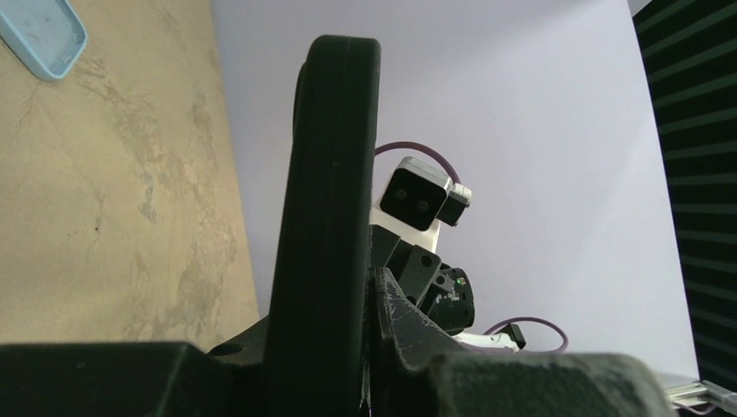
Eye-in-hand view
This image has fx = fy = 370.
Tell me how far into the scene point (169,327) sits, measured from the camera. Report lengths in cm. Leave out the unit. 40.4
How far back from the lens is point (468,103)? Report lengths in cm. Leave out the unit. 80.4
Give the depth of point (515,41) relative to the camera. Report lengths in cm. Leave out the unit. 80.8
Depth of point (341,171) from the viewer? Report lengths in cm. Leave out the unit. 6.7
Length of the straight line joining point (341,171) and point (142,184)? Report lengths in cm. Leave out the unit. 40.8
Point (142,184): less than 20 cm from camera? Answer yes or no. no
